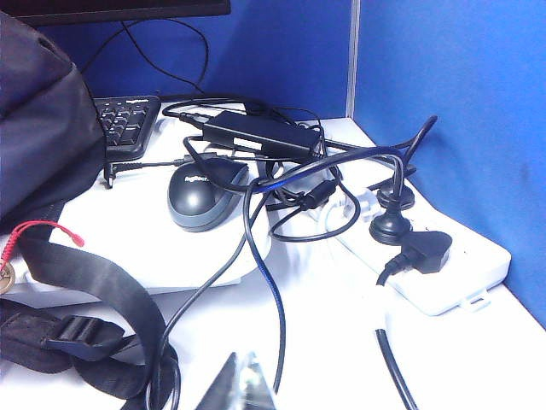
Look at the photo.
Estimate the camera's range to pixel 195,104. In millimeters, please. about 616 millimeters
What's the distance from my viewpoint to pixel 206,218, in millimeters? about 301 millimeters
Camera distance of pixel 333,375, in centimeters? about 25.6 centimeters
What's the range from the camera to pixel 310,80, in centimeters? about 68.7 centimeters
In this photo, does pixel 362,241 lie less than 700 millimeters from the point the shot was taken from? yes
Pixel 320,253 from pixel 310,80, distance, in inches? about 16.3 inches
